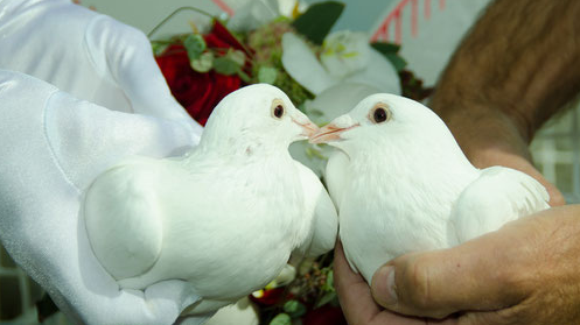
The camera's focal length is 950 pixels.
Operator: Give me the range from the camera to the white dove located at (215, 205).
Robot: Around 45.9 centimetres
